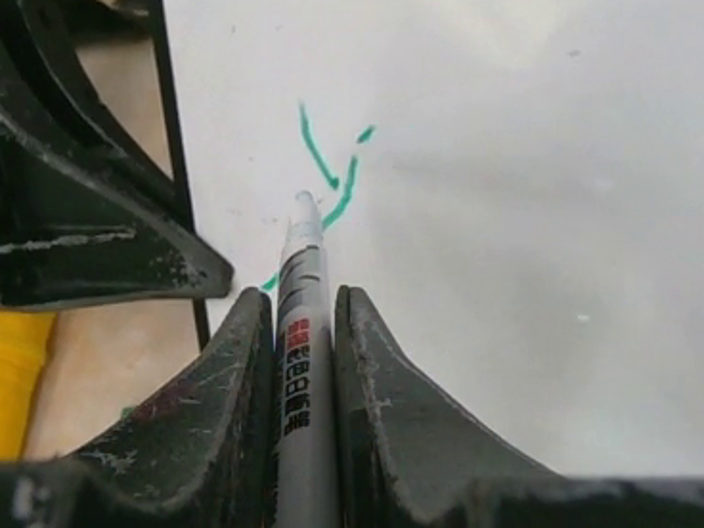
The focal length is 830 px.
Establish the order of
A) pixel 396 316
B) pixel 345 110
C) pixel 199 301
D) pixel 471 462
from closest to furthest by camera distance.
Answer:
pixel 471 462, pixel 345 110, pixel 396 316, pixel 199 301

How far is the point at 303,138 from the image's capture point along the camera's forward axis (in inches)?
9.01

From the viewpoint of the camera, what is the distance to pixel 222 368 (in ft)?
0.334

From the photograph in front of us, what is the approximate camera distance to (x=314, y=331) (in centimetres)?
12.9

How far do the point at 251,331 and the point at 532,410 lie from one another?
14.0cm

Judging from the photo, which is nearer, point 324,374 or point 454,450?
point 454,450

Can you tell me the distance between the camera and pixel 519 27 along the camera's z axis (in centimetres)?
17.8

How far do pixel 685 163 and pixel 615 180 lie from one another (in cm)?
1.6

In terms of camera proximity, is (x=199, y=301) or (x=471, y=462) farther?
(x=199, y=301)

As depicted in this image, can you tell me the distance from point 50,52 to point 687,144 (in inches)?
8.02

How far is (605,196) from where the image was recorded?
190mm

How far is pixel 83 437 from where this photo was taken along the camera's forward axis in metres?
0.391

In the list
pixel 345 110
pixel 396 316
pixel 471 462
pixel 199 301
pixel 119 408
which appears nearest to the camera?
pixel 471 462

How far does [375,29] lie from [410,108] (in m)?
0.021

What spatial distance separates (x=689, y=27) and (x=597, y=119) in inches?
1.11

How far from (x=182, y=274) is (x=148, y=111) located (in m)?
0.220

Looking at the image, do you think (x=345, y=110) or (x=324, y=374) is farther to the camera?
(x=345, y=110)

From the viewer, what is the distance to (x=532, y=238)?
207mm

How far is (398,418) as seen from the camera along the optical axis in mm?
88

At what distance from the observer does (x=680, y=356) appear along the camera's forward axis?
0.203 m

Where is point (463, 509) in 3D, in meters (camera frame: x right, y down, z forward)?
(0.005, 0.010, 0.035)

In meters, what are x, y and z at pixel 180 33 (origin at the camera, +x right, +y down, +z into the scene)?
(-0.049, -0.066, 0.231)

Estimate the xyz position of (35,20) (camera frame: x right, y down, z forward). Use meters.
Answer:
(-0.106, -0.082, 0.268)
